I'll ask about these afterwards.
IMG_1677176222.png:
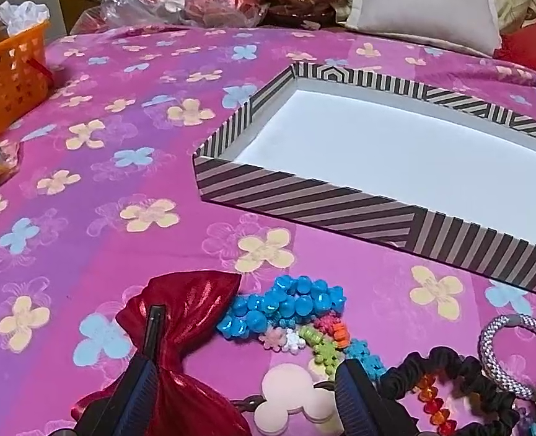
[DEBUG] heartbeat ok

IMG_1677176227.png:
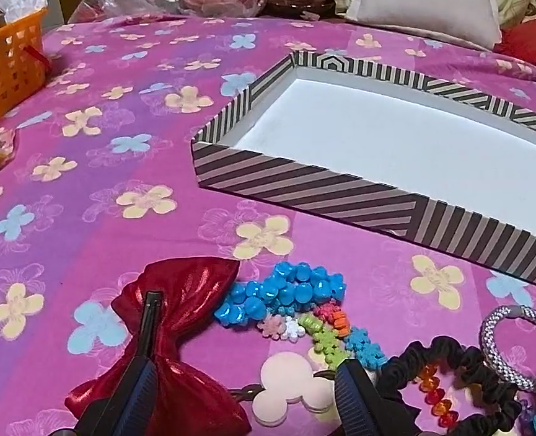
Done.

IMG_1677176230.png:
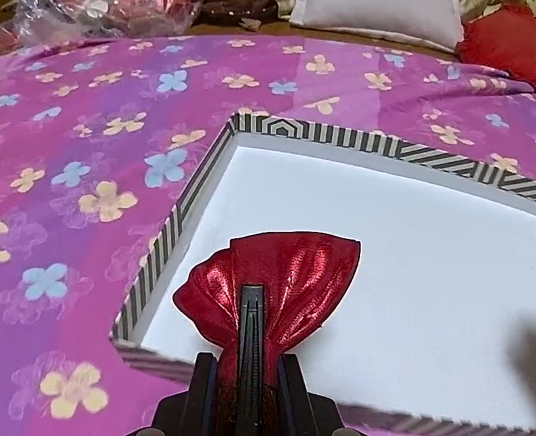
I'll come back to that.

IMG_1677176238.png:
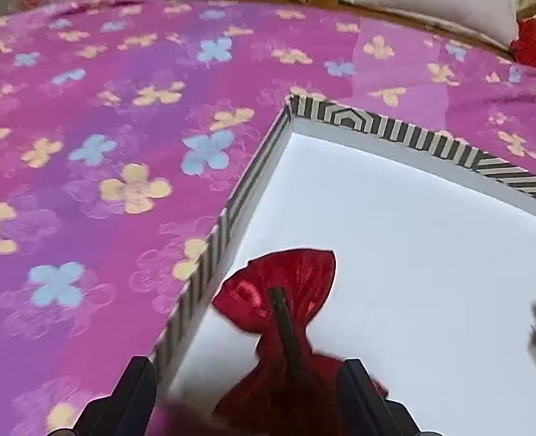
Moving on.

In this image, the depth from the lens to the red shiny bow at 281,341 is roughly 16.5 cm.
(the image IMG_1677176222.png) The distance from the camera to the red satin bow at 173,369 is 16.0 cm.
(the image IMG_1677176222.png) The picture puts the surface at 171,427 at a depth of 13.3 cm.
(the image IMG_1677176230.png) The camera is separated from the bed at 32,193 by 30.9 cm.
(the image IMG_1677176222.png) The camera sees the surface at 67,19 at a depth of 117.1 cm.
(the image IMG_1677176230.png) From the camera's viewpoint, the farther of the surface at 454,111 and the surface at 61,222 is the surface at 454,111.
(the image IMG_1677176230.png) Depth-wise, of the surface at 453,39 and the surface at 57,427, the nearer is the surface at 57,427.
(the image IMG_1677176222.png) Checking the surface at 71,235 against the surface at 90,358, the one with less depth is the surface at 90,358.
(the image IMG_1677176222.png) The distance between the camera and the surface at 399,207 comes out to 20.9 cm.
